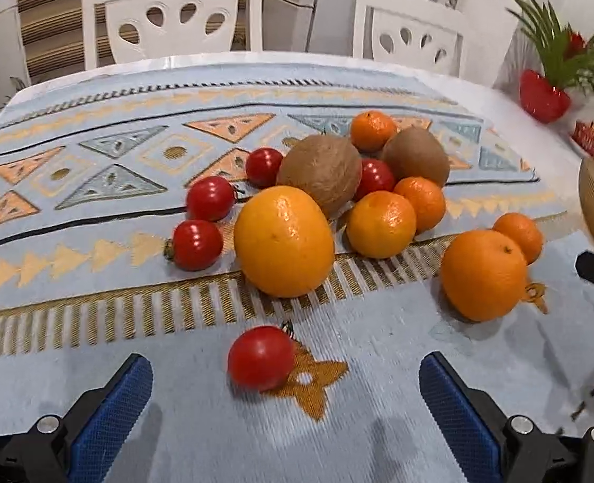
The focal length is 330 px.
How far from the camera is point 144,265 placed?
17.3 centimetres

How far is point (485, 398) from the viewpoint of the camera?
74 millimetres

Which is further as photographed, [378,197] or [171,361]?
[378,197]

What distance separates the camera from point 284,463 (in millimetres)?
118

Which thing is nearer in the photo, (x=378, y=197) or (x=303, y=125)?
(x=378, y=197)

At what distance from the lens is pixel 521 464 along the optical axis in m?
0.05

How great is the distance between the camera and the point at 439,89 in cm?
53.3

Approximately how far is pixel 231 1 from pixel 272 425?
2.341 feet

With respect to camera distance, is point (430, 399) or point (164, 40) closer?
point (430, 399)

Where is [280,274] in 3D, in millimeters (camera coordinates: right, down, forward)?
(-8, 15, 148)

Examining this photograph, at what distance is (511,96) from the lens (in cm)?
73.1

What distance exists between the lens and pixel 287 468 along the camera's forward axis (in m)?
0.12

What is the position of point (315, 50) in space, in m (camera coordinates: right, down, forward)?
(0.075, -0.711, 1.064)

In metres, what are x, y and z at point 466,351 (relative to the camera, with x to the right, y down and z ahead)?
(0.103, 0.064, 0.170)

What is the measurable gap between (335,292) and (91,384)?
0.459 ft

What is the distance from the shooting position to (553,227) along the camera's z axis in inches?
11.05

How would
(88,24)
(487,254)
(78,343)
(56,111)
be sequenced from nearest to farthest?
(78,343), (487,254), (56,111), (88,24)

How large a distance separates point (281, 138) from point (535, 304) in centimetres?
25.4

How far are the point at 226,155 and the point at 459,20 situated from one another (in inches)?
31.92

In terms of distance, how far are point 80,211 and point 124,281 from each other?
0.07 m

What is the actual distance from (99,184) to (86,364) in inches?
5.44

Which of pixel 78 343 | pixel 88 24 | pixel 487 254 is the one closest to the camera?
pixel 78 343

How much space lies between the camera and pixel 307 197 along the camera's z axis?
158mm
